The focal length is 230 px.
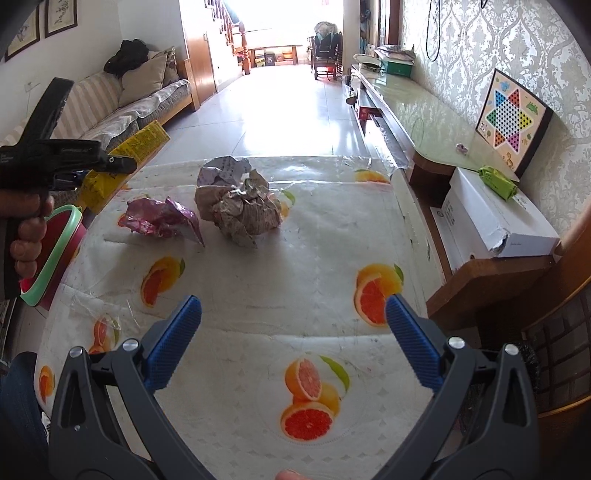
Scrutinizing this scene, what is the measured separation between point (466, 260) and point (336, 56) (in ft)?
9.855

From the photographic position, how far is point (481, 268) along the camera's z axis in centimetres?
29.4

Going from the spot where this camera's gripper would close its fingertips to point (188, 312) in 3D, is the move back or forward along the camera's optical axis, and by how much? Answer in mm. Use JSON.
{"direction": "back", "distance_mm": 37}

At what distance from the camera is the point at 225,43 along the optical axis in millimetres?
2283

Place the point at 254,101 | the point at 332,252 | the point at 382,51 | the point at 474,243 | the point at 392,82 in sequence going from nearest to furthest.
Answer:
the point at 332,252 → the point at 474,243 → the point at 392,82 → the point at 382,51 → the point at 254,101

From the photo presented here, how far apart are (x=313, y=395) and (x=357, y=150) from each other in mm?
1293

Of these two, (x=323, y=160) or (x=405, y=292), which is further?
(x=323, y=160)

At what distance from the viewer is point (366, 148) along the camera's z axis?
1137mm

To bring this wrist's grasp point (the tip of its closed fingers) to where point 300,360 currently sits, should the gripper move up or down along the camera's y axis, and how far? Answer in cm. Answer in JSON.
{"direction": "down", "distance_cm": 7.6}

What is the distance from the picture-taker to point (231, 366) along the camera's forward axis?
0.172 meters

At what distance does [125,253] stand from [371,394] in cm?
34.2

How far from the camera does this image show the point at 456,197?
44.4 centimetres

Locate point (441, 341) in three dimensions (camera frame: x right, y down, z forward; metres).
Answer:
(0.055, 0.041, 0.064)

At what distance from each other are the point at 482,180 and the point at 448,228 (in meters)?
0.157

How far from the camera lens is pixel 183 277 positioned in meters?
0.235

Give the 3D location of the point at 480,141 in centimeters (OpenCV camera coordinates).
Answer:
(65.8, -31.6, 55.4)

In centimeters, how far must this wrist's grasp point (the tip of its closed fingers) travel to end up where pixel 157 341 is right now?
8.1

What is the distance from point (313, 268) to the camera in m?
0.237

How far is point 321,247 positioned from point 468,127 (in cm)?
87.4

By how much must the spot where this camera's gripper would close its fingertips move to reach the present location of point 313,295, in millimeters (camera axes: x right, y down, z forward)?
(18, 26, 88)

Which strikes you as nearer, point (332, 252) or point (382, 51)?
point (332, 252)

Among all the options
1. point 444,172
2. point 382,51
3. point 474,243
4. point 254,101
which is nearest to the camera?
point 474,243

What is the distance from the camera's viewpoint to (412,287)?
0.693 feet

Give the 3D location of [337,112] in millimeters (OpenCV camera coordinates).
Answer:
(353, -971, 1659)

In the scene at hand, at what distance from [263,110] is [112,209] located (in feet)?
5.700

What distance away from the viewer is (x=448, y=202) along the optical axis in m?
0.488

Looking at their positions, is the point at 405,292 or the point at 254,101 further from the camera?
the point at 254,101
